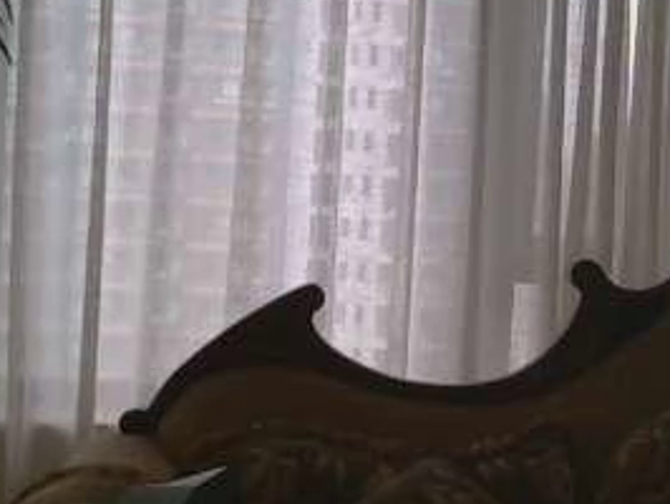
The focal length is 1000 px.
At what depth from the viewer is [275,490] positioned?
163.0 centimetres

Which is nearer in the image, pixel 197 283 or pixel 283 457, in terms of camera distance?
pixel 283 457

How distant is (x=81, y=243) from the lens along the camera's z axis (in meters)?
2.467

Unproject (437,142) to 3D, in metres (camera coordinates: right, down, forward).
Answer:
(0.258, -0.275, 2.496)

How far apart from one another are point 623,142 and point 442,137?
1.555ft

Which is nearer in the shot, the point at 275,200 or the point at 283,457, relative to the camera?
the point at 283,457

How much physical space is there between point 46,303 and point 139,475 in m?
1.049

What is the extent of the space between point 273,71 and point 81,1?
48.7cm

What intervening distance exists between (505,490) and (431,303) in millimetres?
881

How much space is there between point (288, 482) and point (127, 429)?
401 millimetres

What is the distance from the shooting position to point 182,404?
6.130 feet

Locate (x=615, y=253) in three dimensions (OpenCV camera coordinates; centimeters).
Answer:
(72.7, 0.4, 252.8)

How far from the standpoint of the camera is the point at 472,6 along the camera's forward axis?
2490 millimetres

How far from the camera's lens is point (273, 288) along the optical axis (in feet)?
8.095

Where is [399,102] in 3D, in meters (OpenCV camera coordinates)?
(0.162, -0.374, 2.489)

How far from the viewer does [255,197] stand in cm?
248.1

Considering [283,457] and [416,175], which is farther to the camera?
[416,175]

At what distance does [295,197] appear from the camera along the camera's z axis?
248.5 cm

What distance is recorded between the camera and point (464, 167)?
249.9cm

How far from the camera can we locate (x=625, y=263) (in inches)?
99.46

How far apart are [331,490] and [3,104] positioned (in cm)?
135.8
